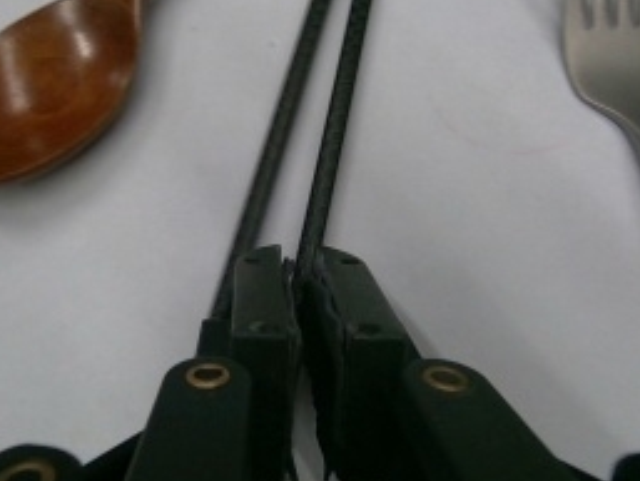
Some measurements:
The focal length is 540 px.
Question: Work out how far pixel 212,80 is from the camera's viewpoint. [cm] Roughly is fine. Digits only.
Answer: 14

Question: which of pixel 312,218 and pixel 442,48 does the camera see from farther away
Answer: pixel 442,48

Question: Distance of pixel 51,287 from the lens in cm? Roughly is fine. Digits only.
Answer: 11

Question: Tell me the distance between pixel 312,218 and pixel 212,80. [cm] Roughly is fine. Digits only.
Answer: 5

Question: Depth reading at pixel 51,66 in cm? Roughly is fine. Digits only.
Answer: 13

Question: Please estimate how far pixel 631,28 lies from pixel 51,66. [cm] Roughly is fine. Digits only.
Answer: 14

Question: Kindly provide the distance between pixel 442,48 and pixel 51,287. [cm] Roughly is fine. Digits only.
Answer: 11

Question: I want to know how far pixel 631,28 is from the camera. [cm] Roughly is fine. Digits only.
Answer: 15

